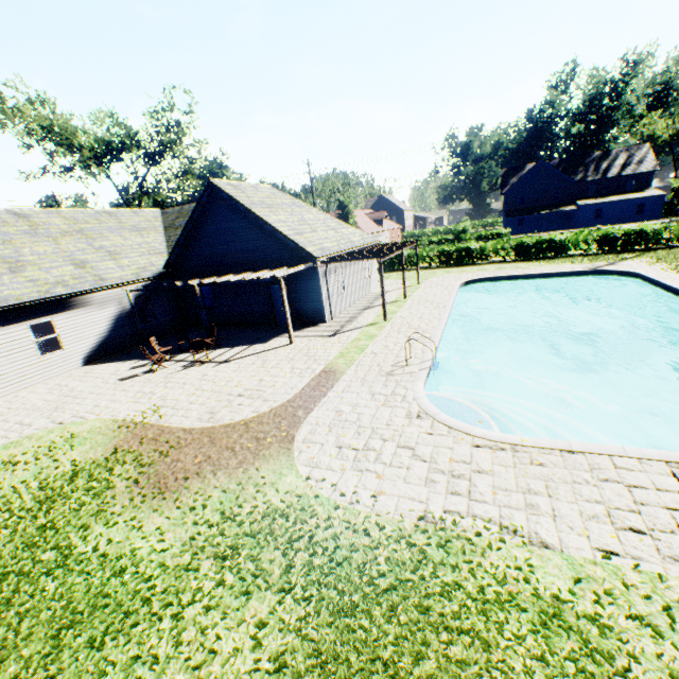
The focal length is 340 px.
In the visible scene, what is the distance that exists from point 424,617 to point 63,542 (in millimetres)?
6210

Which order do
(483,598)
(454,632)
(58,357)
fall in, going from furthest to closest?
(58,357), (483,598), (454,632)

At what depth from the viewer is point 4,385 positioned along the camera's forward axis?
44.8 ft

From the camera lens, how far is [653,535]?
4.71 meters

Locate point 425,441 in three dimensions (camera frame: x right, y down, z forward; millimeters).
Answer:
(1868, 2212, 7336)

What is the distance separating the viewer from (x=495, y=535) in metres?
5.02

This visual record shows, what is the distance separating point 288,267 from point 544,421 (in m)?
12.2

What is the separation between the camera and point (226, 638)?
4145 millimetres

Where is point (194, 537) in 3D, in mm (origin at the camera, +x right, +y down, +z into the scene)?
(-2409, 3292, 5648)

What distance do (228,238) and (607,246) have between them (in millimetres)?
28998

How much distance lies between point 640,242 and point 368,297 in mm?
22276

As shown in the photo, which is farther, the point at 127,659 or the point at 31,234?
the point at 31,234

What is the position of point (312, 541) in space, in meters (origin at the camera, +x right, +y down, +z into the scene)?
(-0.43, 3.18, 5.34)

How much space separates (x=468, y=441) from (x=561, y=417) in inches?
209

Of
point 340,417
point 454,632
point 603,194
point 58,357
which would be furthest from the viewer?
point 603,194

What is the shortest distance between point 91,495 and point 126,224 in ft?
67.3

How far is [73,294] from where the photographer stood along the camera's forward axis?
15758mm

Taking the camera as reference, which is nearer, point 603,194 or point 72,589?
point 72,589

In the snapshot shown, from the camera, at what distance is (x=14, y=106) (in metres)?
28.5

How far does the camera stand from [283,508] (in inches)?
235

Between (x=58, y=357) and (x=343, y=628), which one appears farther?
(x=58, y=357)

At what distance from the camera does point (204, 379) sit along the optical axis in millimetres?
12594

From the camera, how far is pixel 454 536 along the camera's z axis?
5102mm
